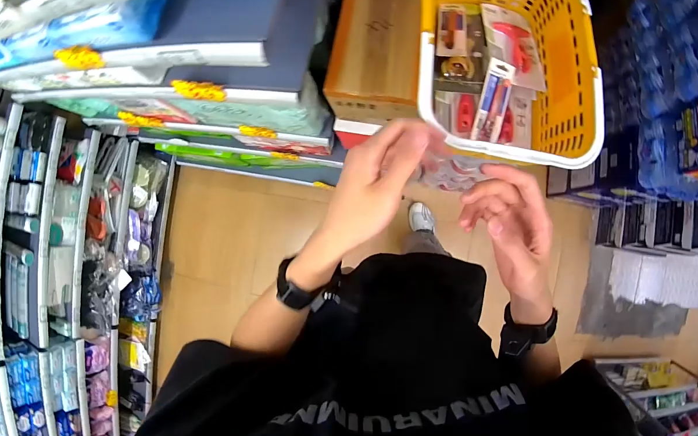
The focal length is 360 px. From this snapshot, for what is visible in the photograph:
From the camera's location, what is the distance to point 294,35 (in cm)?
55.1

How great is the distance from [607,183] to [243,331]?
4.339 feet

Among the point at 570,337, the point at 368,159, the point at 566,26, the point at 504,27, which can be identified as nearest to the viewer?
the point at 368,159

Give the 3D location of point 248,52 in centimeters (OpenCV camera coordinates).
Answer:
(-11.6, -19.9, 38.6)

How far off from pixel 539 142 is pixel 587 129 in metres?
0.186

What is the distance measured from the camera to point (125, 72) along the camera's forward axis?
1.642ft

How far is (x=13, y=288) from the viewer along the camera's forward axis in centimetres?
86.2

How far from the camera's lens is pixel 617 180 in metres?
1.019

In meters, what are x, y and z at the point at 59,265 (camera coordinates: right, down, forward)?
(-1.065, 0.193, 1.014)

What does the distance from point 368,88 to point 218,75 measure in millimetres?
269

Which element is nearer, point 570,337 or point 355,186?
point 355,186

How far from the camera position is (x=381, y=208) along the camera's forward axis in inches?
12.26

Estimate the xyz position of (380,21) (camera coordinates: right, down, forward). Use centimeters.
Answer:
(7.3, -38.7, 63.9)

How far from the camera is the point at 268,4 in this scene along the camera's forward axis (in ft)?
1.233

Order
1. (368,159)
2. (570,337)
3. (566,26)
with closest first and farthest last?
(368,159), (566,26), (570,337)

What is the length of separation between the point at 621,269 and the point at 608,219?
30.7 cm

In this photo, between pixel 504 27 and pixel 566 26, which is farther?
pixel 504 27

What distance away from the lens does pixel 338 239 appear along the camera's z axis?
0.332 meters

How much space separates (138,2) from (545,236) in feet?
1.739

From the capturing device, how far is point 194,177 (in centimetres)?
169.5

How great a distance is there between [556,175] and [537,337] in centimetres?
136.1

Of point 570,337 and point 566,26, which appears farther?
point 570,337

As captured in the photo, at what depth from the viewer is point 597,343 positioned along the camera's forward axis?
1.542m
